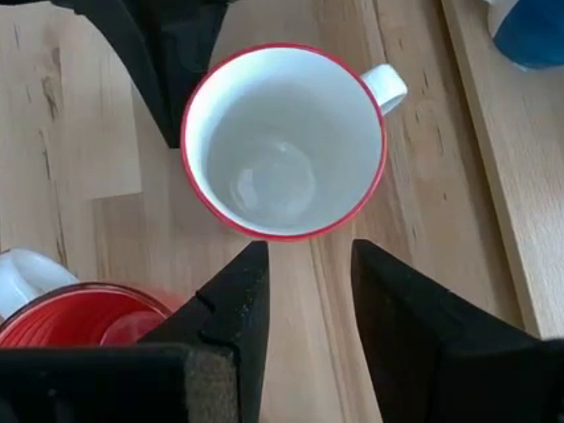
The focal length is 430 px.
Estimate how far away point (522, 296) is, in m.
0.240
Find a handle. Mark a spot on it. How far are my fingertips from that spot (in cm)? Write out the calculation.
Where the fingertips would meet: at (314, 260), depth ~ 10.9 cm
Handle: at (384, 79), depth ~ 19.4 cm
Forward = object depth - fingertip depth = 19.4 - 10.9 = 8.5 cm
Right of the fingertips ~ 4.0 cm
Down from the fingertips ~ -6.7 cm
Total distance = sqrt(forward**2 + right**2 + down**2) = sqrt(8.5**2 + 4.0**2 + (-6.7)**2) = 11.5 cm
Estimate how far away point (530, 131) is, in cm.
25.1
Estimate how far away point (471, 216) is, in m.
0.285
